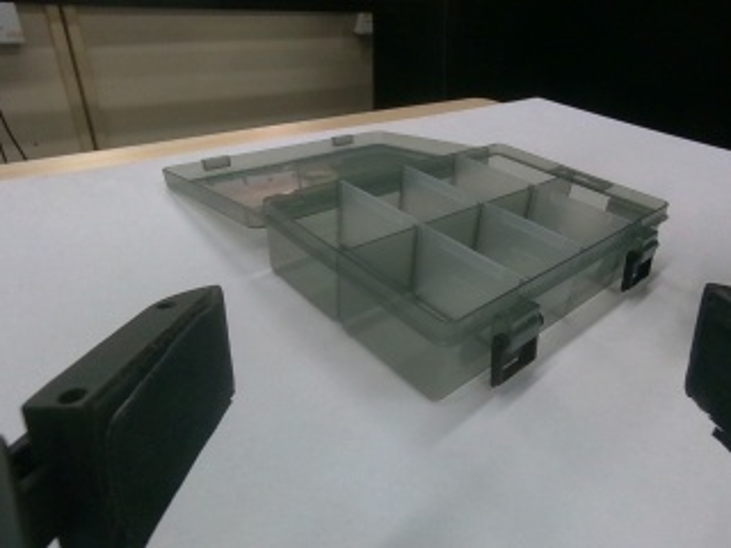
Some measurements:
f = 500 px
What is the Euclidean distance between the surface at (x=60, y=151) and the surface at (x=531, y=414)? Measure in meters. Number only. 1.508
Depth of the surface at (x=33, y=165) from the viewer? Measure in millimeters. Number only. 441
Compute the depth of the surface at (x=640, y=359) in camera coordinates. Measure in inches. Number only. 8.8
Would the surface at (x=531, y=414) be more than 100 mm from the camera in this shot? Yes.
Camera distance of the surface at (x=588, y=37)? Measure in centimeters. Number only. 104.9
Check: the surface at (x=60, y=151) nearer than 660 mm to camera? No.
